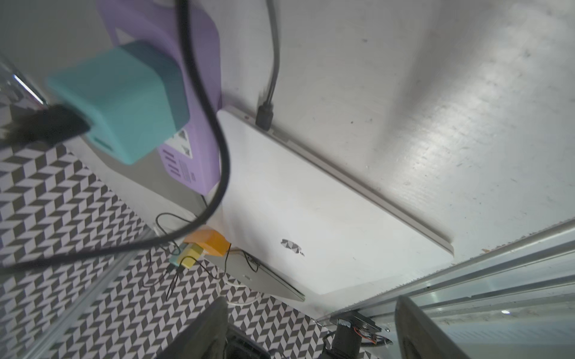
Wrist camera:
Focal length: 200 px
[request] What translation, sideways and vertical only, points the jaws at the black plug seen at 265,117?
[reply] 2 cm to the left and 6 cm up in the end effector's frame.
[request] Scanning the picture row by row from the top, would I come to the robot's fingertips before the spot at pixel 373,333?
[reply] Yes.
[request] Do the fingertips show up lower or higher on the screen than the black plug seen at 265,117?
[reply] The fingertips are lower in the picture.
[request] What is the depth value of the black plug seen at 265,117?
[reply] About 14 cm.
